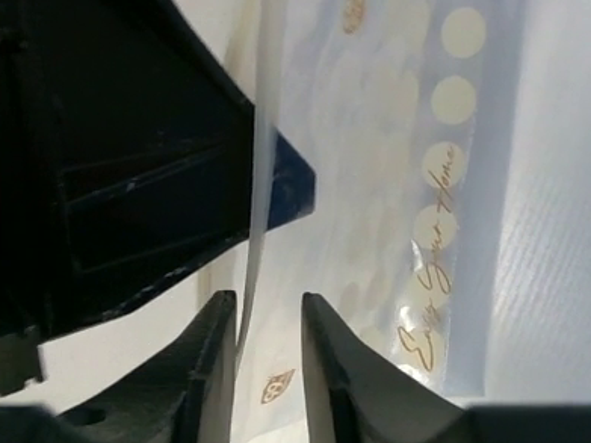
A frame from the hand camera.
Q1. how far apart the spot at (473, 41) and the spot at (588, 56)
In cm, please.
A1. about 4.4 cm

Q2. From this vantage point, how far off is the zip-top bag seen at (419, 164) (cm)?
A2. about 25.2 cm

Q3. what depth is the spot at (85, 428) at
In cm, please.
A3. about 6.8 cm

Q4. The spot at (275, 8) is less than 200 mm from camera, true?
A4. no

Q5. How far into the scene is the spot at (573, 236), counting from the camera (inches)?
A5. about 9.4 in

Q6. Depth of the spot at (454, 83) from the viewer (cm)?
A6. about 24.7 cm

